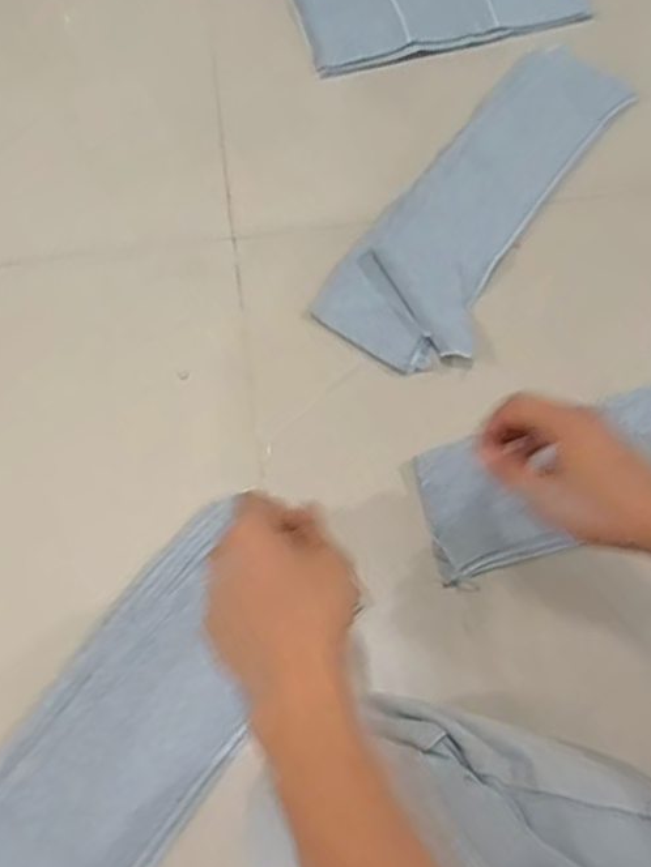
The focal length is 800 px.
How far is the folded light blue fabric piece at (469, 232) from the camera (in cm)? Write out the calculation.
Endpoints: (569, 52), (376, 360)
Actual size ≈ 32.8 cm
Size in pixels = √((569 − 376)² + (360 − 52)²) = 363 px
Distance = focal length × actual size / size in pixels = 800 × 32.8 / 363 = 72.3 cm
